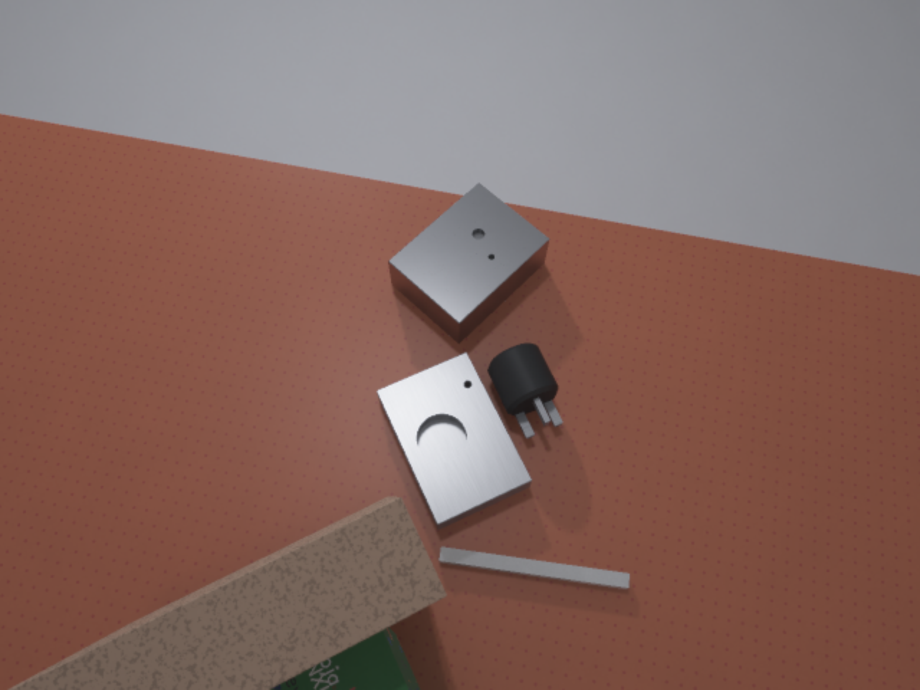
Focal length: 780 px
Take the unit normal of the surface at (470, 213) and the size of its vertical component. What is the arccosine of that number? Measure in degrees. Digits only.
0

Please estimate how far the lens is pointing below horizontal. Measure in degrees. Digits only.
66

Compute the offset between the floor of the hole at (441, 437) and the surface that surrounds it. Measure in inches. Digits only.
0.5

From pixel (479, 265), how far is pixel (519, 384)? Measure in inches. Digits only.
3.9

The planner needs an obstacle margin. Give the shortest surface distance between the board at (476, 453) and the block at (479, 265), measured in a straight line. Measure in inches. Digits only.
0.6

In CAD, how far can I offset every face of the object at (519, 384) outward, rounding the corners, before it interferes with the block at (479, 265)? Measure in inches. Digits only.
1.3

